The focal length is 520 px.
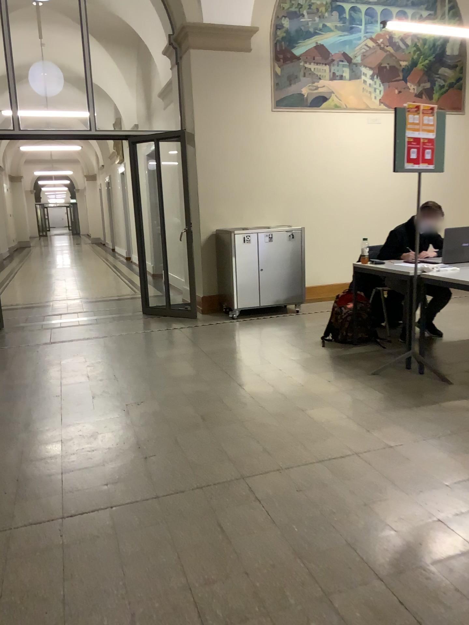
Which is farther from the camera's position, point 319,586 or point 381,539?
point 381,539

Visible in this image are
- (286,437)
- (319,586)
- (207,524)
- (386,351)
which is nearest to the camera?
(319,586)

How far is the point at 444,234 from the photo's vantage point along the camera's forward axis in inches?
181

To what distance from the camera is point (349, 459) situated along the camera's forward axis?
8.27 feet

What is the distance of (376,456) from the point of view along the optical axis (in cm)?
253

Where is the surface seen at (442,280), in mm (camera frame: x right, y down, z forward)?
(1453, -173, 3609)

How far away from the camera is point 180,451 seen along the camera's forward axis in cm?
268

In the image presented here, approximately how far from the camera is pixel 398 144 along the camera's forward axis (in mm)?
3455

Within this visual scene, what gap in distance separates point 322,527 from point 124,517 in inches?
31.4

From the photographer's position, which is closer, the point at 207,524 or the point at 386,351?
the point at 207,524

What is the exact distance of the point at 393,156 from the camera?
137 inches

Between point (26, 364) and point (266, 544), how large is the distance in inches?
123

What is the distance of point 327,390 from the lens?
3.47 metres

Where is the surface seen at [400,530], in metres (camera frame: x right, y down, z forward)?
(0.63, 0.85, 1.95)

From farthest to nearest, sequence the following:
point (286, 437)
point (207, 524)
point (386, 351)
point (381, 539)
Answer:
point (386, 351) → point (286, 437) → point (207, 524) → point (381, 539)

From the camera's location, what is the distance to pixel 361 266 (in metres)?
4.61

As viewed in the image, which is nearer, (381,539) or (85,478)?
(381,539)

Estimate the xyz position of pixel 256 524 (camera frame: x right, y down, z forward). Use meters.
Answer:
(0.09, 0.86, 2.04)

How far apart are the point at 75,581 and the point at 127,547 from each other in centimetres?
22

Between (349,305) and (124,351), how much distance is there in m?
2.04

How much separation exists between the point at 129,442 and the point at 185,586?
3.88ft

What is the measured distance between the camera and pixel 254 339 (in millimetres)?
4895

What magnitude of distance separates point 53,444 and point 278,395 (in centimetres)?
142
